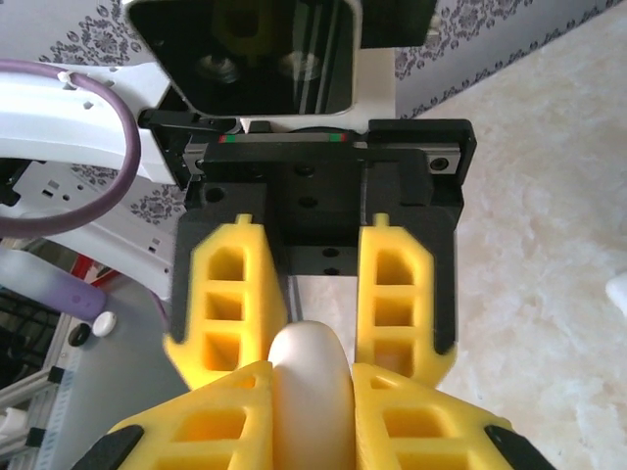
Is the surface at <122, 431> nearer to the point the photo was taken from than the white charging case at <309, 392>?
yes

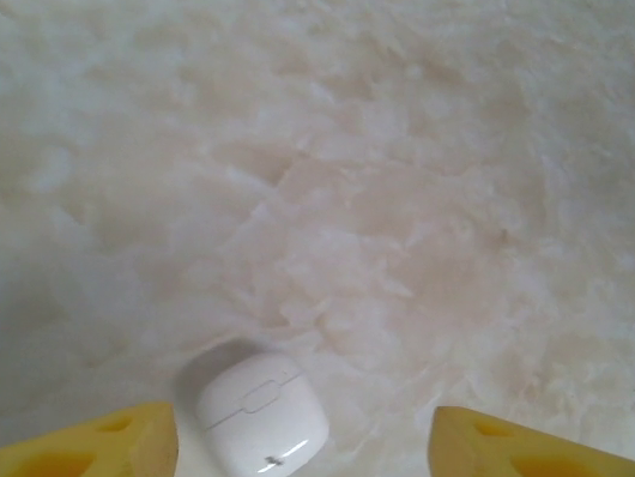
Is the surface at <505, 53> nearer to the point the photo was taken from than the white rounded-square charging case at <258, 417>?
no

